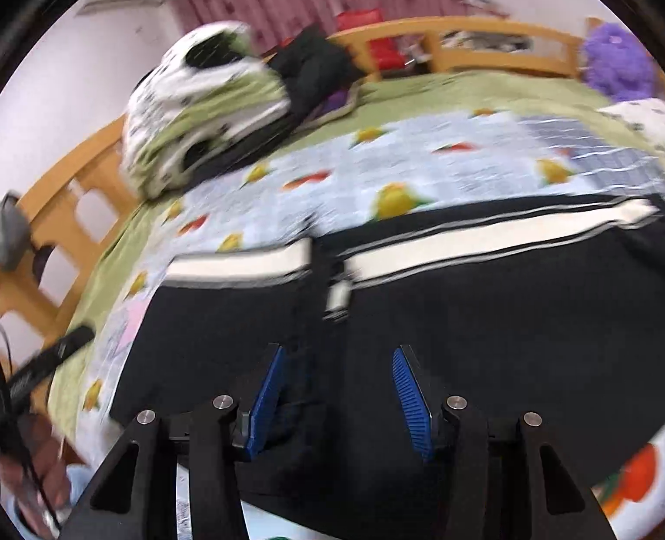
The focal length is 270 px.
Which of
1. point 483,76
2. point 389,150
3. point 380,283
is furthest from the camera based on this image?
point 483,76

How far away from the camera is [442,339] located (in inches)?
6.97

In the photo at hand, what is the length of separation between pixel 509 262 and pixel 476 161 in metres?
0.210

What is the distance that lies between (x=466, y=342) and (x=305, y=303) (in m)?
0.137

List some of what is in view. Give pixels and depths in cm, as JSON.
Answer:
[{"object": "black pants", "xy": [464, 326], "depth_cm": 17.6}]

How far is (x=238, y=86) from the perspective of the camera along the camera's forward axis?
1.683 ft

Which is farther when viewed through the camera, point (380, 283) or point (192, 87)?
point (192, 87)

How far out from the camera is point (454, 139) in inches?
15.30

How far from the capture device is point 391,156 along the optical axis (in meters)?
0.404

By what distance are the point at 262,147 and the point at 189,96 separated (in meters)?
0.249

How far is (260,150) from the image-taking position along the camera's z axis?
1.994ft

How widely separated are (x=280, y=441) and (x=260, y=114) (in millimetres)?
657

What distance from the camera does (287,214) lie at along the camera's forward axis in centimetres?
37.6

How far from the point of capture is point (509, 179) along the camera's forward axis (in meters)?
0.286

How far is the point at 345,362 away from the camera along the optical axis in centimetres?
19.3

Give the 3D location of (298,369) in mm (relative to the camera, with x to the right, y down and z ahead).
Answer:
(-27, 75, 194)

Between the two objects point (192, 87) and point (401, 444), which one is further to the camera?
point (192, 87)

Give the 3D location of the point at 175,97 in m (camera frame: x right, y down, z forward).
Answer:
(-0.398, -0.444, 0.490)
